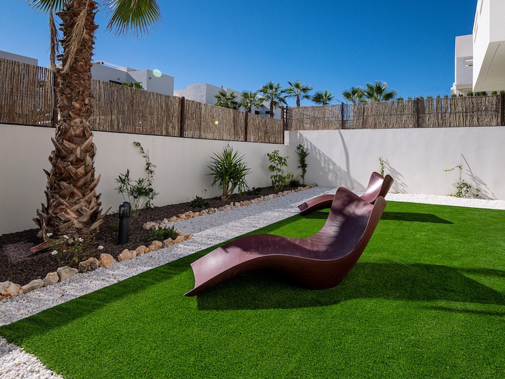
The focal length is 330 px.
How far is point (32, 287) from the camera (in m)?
3.492
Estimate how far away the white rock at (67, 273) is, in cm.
382.0
